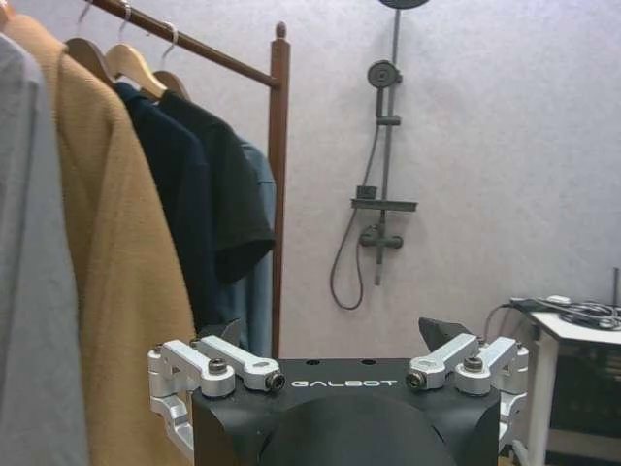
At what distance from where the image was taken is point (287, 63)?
38.17 inches

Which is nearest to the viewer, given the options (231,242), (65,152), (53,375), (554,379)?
(53,375)

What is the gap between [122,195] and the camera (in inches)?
14.92

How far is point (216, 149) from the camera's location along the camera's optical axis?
1.722 ft

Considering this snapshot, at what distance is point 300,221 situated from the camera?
1824mm

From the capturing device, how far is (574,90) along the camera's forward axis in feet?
5.126

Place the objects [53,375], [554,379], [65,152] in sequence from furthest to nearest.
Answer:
[554,379]
[65,152]
[53,375]

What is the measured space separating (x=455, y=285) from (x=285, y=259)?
2.593ft

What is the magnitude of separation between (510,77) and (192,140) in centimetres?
159.0

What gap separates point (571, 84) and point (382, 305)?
1220 millimetres

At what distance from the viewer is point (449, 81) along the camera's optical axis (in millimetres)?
1649

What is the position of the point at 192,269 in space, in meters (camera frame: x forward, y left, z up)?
(0.479, 0.150, -0.038)

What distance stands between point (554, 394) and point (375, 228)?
0.954 metres

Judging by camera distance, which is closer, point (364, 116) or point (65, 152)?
point (65, 152)

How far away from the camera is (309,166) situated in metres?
1.795

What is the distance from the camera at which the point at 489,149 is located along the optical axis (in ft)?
5.390

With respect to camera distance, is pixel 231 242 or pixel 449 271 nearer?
pixel 231 242

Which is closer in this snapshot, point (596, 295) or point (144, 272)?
point (144, 272)

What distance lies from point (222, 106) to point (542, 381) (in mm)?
1807

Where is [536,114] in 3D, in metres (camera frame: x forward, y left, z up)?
(1.597, -0.939, 0.527)

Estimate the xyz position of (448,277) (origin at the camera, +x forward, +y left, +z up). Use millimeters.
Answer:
(1720, -612, -171)

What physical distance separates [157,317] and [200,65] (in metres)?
1.761

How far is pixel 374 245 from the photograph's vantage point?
5.624ft
